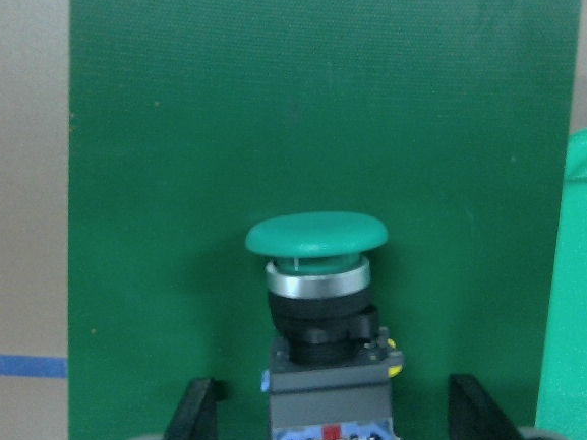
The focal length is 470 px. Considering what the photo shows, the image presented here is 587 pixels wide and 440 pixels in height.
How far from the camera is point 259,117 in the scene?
0.141 meters

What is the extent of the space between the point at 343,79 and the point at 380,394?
0.090 meters

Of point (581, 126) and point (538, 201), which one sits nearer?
point (538, 201)

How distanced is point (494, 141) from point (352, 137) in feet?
0.144

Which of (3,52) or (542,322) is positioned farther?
(3,52)

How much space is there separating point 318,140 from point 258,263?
4.2 centimetres

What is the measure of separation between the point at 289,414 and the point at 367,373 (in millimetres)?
23

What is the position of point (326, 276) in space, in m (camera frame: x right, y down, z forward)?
(0.009, 0.015, 0.125)

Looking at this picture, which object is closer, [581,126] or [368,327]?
[368,327]

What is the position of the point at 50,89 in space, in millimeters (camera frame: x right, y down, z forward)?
(-105, -57, 206)

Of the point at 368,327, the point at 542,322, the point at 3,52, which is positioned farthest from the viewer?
the point at 3,52

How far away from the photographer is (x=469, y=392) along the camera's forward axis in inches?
5.29

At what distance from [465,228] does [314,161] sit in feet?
0.171

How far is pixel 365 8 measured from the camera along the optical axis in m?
0.139

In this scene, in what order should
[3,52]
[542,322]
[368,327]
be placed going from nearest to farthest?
[368,327] → [542,322] → [3,52]

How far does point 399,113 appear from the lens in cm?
14.3

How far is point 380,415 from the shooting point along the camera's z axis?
0.126m

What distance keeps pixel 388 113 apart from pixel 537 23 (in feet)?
0.169

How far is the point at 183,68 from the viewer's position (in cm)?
13.9

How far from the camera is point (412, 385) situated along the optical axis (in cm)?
15.4

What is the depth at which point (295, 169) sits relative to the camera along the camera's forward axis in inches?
5.67

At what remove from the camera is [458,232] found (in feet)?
0.489

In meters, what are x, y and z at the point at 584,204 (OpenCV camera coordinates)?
(0.135, -0.007, 0.219)
